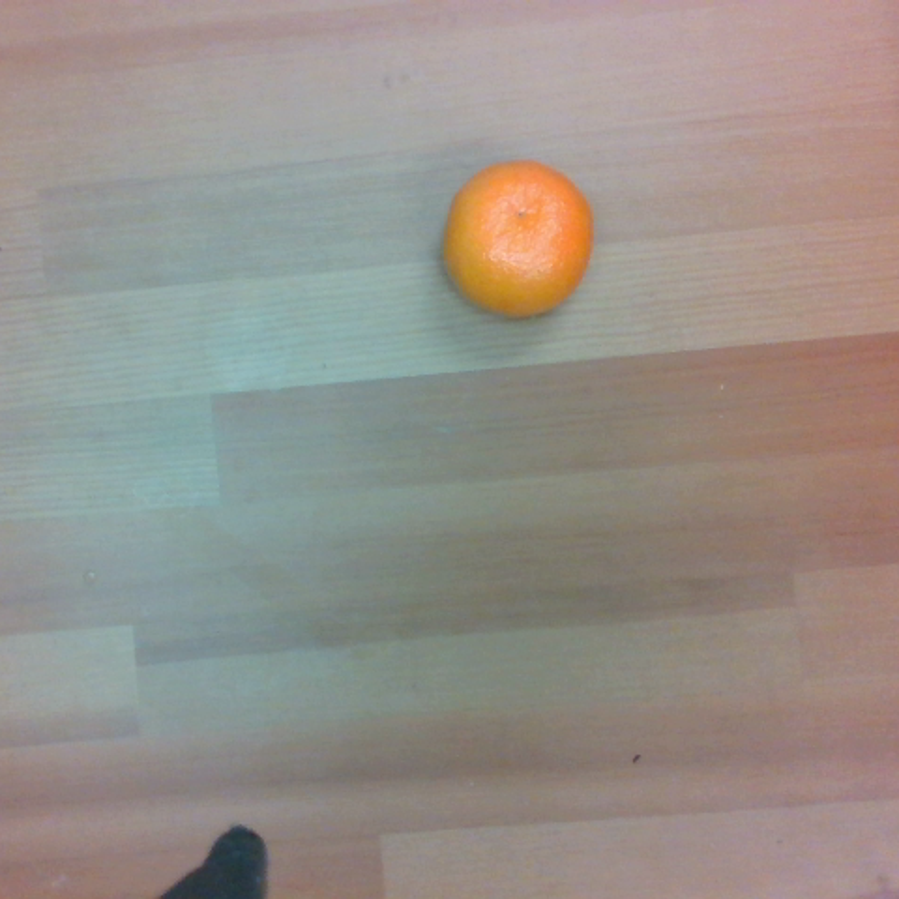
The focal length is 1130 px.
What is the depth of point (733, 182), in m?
0.436
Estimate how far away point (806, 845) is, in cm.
42.4
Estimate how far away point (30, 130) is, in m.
0.447
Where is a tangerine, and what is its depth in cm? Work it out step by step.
Location: (515, 240)
Edge pixels: (518, 162), (518, 317)
Apparent size = 317 - 162 = 155 px
Physical size ≈ 5.5 cm
Depth = focal length * physical size / apparent size = 1130 * 5.5 / 155 = 40.1 cm
